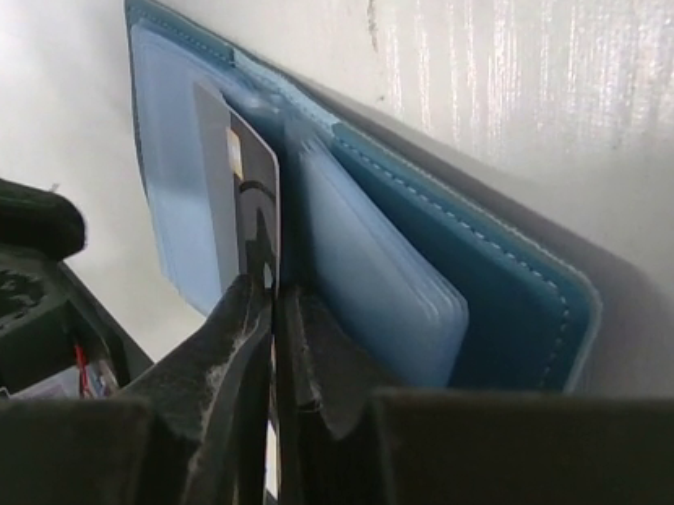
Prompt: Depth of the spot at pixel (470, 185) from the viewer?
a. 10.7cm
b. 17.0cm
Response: a

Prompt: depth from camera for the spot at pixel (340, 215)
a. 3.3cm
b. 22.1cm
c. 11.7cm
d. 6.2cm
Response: c

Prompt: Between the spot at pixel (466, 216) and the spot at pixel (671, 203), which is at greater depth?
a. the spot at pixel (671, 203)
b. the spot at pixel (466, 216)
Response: b

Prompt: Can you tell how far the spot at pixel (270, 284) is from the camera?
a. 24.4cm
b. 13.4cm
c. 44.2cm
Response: b

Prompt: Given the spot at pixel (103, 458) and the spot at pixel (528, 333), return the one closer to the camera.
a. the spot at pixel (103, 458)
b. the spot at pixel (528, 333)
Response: a

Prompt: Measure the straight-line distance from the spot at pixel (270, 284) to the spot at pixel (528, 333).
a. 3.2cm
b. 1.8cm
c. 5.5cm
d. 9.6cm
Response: c

